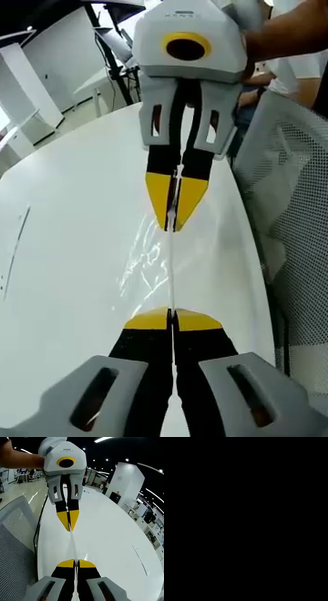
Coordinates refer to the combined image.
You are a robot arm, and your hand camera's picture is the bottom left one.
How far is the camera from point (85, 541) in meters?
0.32

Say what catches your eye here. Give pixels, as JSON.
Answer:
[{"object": "bag", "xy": [73, 543]}, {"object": "chair", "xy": [4, 550]}]

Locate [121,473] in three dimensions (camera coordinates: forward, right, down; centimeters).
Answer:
(205.3, 151.6, -173.9)

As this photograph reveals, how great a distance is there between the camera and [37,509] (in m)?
1.69

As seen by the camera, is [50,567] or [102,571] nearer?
[50,567]

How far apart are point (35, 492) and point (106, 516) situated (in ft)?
10.20

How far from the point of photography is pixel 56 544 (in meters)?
0.25

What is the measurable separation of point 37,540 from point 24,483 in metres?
5.05

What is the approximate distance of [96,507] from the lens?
0.72 meters

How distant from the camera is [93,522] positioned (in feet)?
1.55

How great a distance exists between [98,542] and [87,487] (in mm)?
1599

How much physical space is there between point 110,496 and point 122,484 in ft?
2.39

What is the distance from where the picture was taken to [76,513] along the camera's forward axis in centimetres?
16.2

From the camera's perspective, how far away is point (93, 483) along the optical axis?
534.0 cm

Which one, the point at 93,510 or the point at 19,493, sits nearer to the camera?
the point at 93,510

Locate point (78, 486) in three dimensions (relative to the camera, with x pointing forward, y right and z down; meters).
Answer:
(0.145, -0.005, -0.070)

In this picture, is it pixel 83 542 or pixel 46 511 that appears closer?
pixel 83 542

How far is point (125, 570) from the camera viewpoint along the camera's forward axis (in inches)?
9.40
